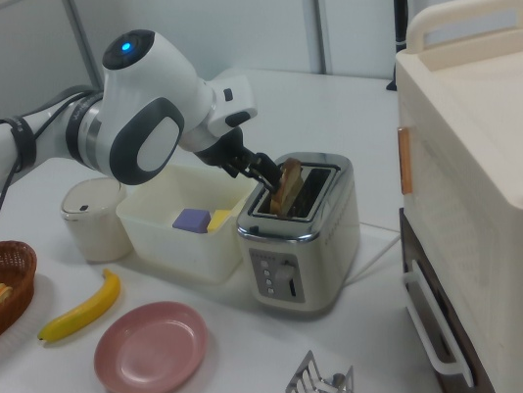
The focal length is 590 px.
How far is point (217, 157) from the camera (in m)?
0.83
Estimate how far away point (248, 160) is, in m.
0.85
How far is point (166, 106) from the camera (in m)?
0.70
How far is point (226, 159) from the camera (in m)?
0.84
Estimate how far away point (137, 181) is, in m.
0.72
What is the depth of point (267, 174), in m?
0.86
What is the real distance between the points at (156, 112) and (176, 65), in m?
0.06
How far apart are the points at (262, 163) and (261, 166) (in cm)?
0.4
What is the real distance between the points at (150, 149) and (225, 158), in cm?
16.8
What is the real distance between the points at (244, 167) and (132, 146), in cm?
23.6
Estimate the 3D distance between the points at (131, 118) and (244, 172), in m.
0.24
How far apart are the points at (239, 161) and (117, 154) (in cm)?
22.7
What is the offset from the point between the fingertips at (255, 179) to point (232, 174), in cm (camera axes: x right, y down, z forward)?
-3.6, -0.8, 1.9
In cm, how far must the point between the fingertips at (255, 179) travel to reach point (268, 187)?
5.1
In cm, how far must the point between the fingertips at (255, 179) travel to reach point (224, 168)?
5.2
